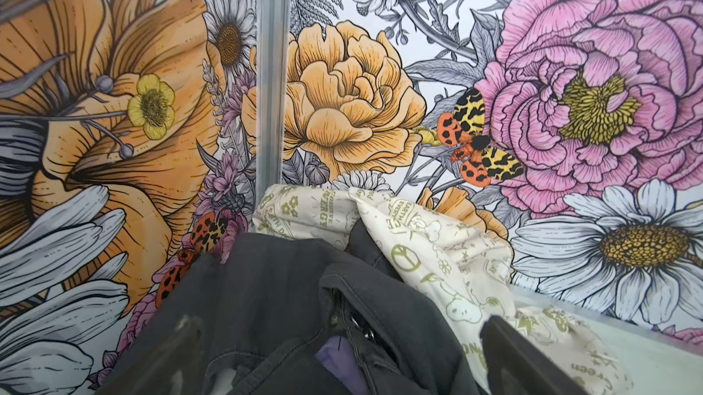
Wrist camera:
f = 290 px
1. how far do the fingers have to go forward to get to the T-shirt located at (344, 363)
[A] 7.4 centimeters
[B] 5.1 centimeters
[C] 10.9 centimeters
C
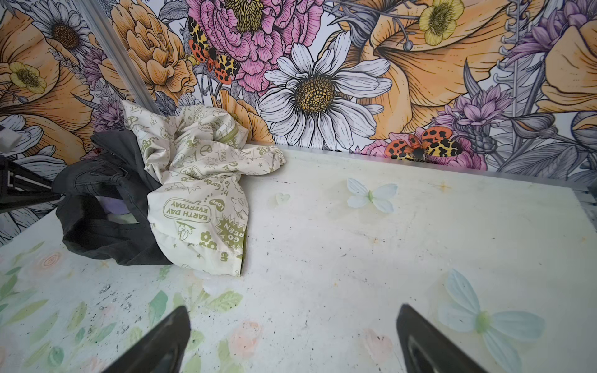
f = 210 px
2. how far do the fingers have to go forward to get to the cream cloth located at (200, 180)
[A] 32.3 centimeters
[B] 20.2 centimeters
A
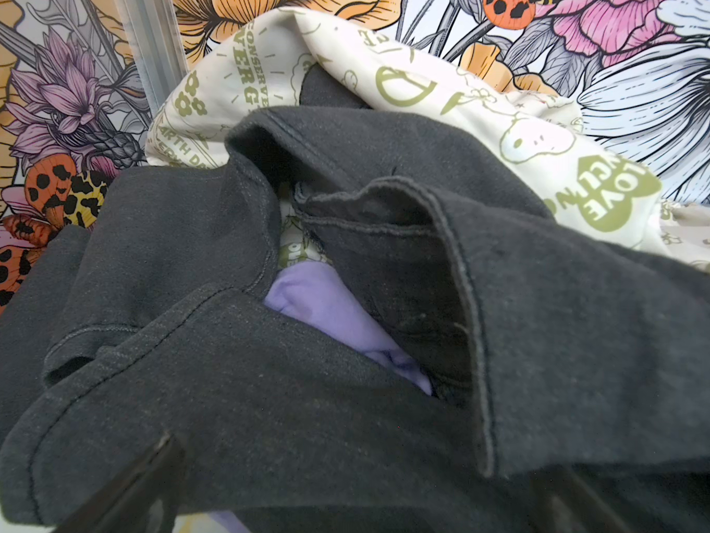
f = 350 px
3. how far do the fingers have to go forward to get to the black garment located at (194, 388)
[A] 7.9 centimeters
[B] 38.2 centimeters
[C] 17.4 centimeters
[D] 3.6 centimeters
D
